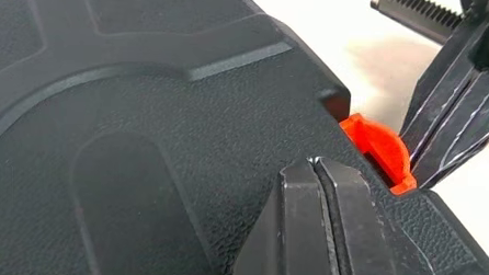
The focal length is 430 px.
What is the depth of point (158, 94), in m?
0.12
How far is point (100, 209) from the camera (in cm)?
9.8
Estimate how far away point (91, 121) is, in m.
0.11
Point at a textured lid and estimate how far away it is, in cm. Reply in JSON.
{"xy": [125, 105], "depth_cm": 11.8}
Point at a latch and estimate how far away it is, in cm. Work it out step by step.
Pixel: (375, 147)
Edges: (355, 113), (414, 188)
Span in pixels = √((414 − 355)² + (188 − 113)²) = 95 px
Real span ≈ 2.7 cm
Depth = focal length × real span ÷ span in pixels = 430 × 2.7 ÷ 95 = 12.2 cm
